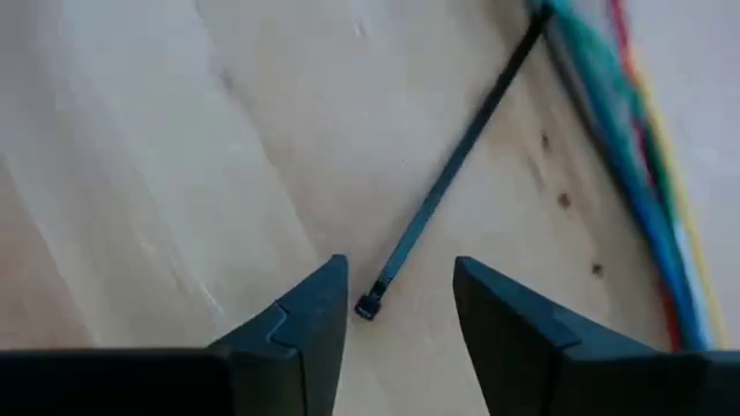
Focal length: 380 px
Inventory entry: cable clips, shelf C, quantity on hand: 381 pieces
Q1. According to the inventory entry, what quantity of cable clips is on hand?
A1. The quantity on hand is 381 pieces.

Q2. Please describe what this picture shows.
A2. The picture shows a black zip tie lying on a pale wooden surface, with dark gripper jaws at the bottom edge and a bundle of multicoloured strands on the right.

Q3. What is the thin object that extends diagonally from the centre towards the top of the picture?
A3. A black zip tie

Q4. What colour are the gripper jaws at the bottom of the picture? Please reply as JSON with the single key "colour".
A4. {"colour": "black"}

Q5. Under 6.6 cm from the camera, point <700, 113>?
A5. no

